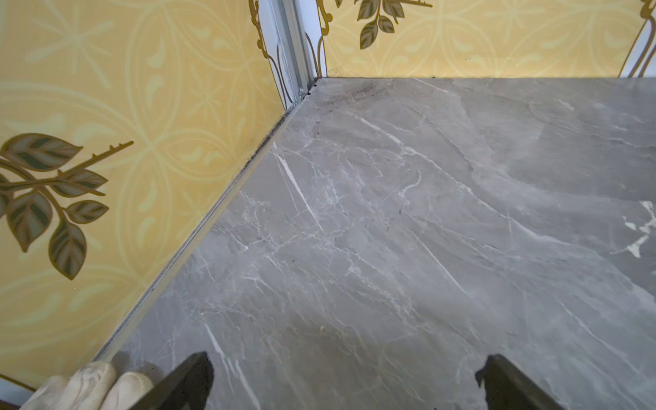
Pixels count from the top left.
**Okay, the spot at pixel <646, 1> versus the spot at pixel <426, 400>: which one's closer to the camera?
1) the spot at pixel <646, 1> 2) the spot at pixel <426, 400>**
2)

**Okay, the spot at pixel <506, 175> versus the spot at pixel <329, 366>: which one's closer to the camera?
1) the spot at pixel <506, 175> 2) the spot at pixel <329, 366>**
2)

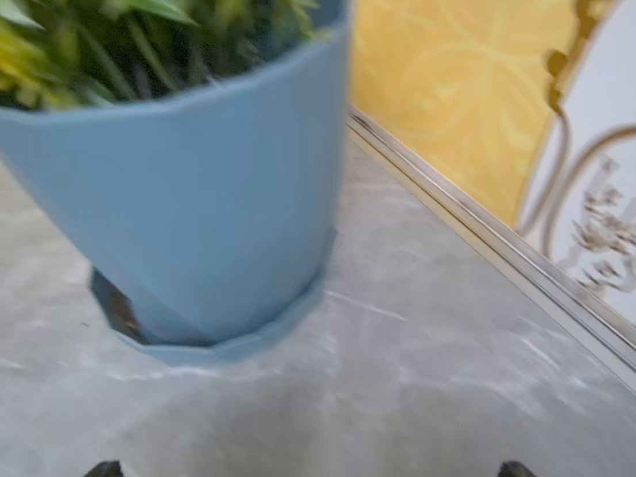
**Okay, the spot at pixel <479, 211> versus the spot at pixel <255, 344>: which one's closer to the camera?
1) the spot at pixel <255, 344> 2) the spot at pixel <479, 211>**
1)

**Okay, the spot at pixel <600, 329> versus the spot at pixel <299, 409>: which one's closer to the camera?
1) the spot at pixel <600, 329> 2) the spot at pixel <299, 409>**
2)

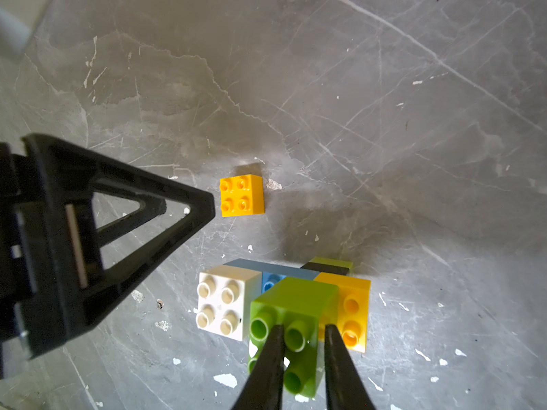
**Okay, the spot at pixel <364, 306> versus the spot at pixel <196, 255>: which one's closer to the camera?
1) the spot at pixel <364, 306> 2) the spot at pixel <196, 255>**
1)

**Okay, the spot at pixel <237, 44> versus the spot at pixel <483, 338>: which one's closer to the camera?
1) the spot at pixel <483, 338> 2) the spot at pixel <237, 44>**
1)

